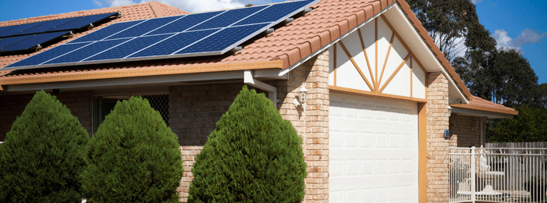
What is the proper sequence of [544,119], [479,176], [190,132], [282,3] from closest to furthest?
[190,132] < [282,3] < [479,176] < [544,119]

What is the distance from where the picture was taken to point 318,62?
34.9ft

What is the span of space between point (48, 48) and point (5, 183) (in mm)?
5300

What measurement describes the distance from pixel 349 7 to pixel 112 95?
4998 millimetres

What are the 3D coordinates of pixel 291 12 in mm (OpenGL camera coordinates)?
(356, 1767, -12514)

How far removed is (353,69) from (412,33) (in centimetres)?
215

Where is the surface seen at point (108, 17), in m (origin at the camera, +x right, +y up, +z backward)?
(-4.70, 2.40, -17.75)

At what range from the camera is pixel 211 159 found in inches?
357

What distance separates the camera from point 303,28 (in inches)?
459

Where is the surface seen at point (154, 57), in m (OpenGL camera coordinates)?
(-2.09, 0.77, -10.93)

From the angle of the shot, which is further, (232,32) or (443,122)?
(443,122)

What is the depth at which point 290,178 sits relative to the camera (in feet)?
29.6

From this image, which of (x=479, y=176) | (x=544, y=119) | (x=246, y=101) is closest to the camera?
(x=246, y=101)

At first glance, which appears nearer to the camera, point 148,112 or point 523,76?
point 148,112

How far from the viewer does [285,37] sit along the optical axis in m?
11.2

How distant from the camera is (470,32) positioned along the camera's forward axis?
3774 cm

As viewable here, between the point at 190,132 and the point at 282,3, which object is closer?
the point at 190,132

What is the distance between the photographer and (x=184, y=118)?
36.3ft

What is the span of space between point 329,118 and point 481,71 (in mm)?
33081

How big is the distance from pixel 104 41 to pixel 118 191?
5186 mm

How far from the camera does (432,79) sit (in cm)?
1489

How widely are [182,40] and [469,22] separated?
28792mm

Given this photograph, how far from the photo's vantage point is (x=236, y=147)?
8.89 m
